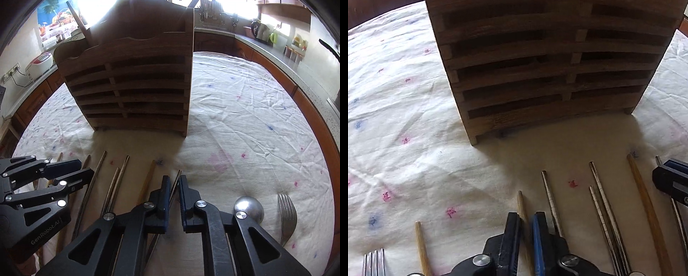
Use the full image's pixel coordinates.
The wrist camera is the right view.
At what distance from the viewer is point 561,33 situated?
101mm

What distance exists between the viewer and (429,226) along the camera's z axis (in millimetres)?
120

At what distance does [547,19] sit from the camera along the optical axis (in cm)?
9.3

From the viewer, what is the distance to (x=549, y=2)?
8.5 cm

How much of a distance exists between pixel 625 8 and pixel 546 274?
0.129 metres

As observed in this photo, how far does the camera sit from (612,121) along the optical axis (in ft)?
0.555

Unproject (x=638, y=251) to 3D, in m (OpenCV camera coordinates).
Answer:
(0.076, 0.069, 0.109)

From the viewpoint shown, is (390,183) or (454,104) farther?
(454,104)

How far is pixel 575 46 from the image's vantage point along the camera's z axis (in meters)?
0.110

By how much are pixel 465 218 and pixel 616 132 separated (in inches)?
5.08

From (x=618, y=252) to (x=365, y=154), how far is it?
0.200m

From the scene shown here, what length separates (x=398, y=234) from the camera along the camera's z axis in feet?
0.377

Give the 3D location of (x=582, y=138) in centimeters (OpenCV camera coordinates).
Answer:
(4.7, 0.0, 15.8)

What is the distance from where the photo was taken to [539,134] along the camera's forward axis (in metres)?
0.159

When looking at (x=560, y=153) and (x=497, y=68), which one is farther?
(x=560, y=153)

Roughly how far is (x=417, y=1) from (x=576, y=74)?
127.2 centimetres
